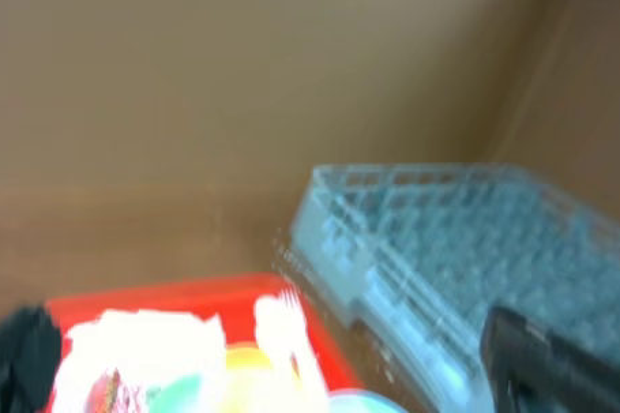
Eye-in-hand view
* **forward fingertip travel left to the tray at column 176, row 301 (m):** 0.291
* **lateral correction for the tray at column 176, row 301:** left
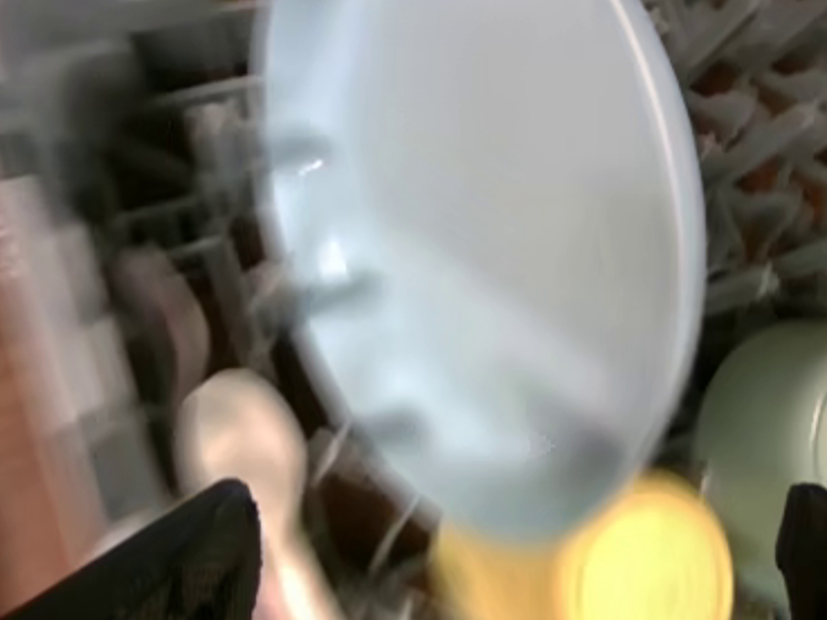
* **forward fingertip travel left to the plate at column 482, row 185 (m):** 0.113
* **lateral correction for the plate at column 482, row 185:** left
